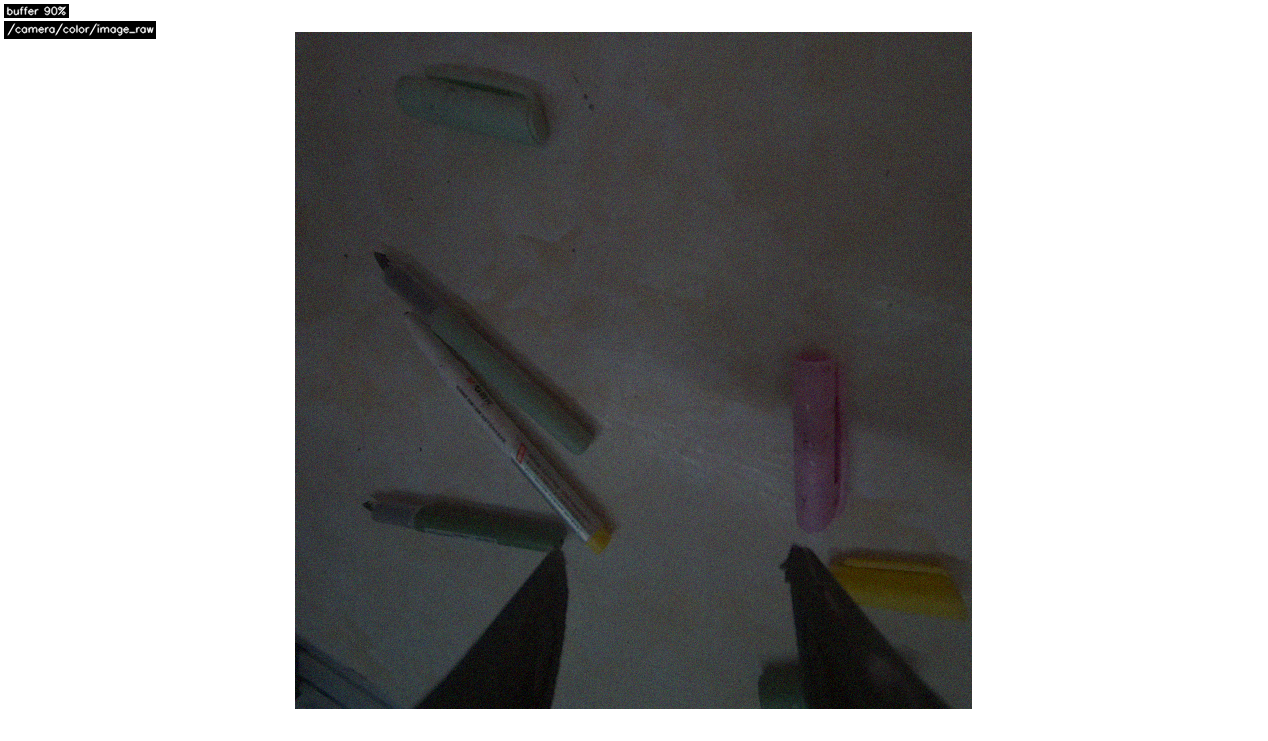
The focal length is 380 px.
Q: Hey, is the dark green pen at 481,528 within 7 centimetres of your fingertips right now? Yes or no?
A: no
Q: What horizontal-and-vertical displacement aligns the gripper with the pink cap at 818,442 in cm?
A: Before approaching the pink cap at 818,442, the arm must first move 4.6 centimetres right and 1.0 centimetres up.
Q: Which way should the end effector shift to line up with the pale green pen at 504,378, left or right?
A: Relative to the gripper, the pale green pen at 504,378 is on the left.
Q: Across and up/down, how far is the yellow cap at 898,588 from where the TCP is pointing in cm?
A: Along its own axes, the gripper should go toward the yellow cap at 898,588 by 7.6 centimetres right and 3.6 centimetres down.
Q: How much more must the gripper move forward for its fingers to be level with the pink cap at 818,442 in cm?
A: Ignoring sideways offset, the pink cap at 818,442 is ahead of the fingertips along the gripper's pointing direction by 3.4 centimetres.
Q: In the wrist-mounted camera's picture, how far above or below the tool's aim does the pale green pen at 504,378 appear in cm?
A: Looking through the wrist camera, the vertical separation between the gripper's forward line and the pale green pen at 504,378 is 0.9 centimetres up.
